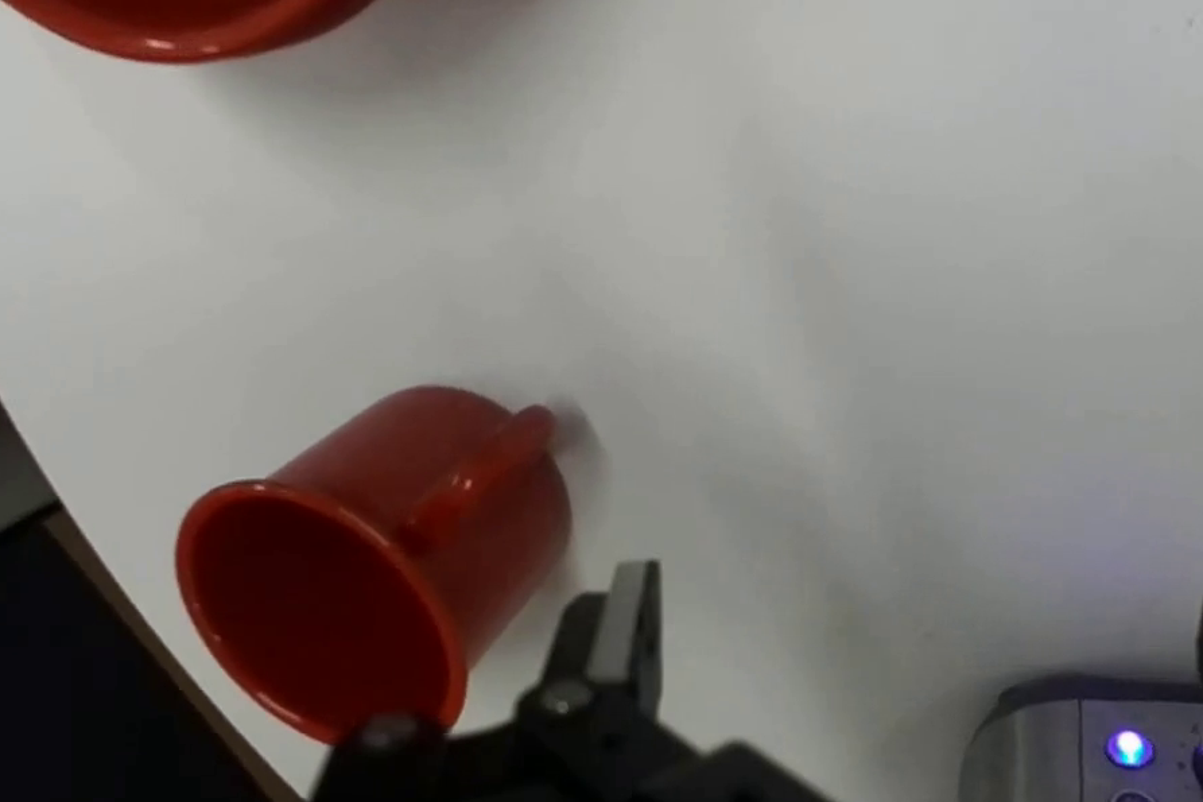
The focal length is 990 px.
**Question:** What distance separates the red cup at (x=377, y=500) from the camera, in cm?
**Answer:** 25.8

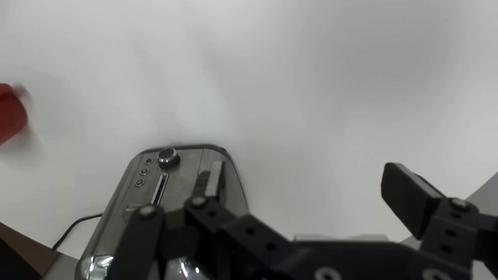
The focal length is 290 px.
**Question:** What distance separates the red cup from the camera, in cm?
**Answer:** 36.0

